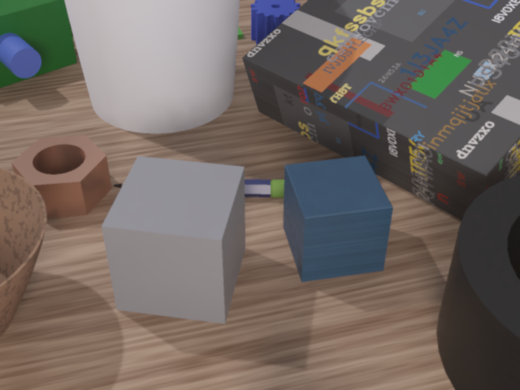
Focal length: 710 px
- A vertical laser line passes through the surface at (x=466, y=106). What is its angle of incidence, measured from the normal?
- 18 deg
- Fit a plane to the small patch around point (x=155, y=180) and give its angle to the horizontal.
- 0 deg
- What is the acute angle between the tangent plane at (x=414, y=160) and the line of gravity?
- 18 deg
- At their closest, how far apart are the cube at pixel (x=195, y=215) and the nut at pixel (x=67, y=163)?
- 3 cm
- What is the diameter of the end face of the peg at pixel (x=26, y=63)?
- 2 cm
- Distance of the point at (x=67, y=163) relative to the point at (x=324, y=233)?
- 14 cm
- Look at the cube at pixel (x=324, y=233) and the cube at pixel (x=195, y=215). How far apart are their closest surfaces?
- 2 cm
